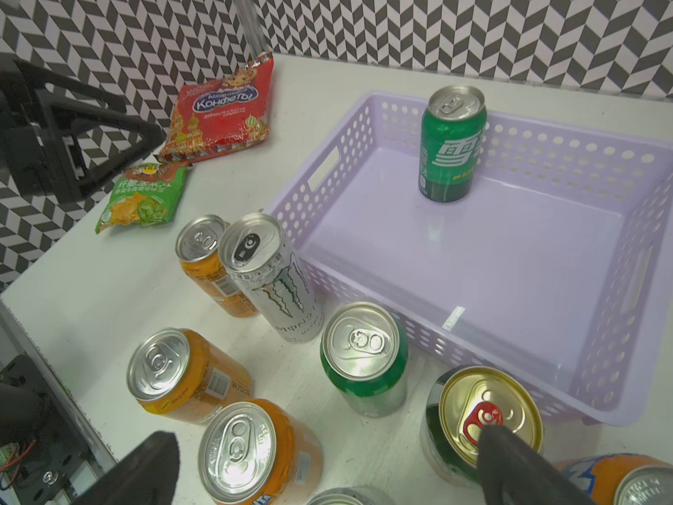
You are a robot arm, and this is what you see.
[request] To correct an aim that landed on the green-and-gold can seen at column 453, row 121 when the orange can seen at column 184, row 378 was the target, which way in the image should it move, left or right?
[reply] left
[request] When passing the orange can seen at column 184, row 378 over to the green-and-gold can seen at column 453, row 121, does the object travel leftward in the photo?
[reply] no
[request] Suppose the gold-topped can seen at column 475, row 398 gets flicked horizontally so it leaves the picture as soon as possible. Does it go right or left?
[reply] right
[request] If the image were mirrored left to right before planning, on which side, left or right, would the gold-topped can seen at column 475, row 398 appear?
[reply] left
